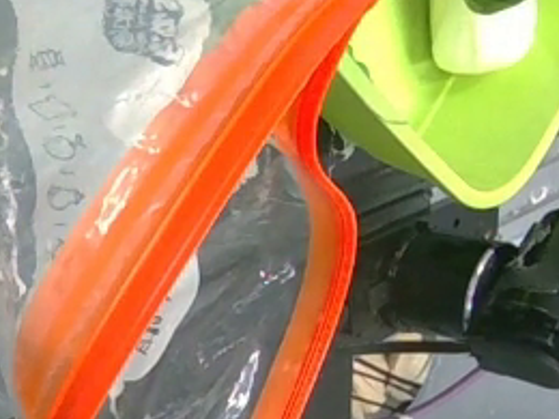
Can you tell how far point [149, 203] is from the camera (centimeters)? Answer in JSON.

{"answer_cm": 12.0}

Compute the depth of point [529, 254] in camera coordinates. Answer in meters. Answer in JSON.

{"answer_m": 0.532}

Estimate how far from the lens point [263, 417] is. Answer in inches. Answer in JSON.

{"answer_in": 8.2}

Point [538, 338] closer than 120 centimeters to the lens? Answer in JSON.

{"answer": true}

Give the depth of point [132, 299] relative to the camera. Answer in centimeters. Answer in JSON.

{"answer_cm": 11.6}

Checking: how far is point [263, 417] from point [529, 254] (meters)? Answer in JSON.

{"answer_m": 0.350}

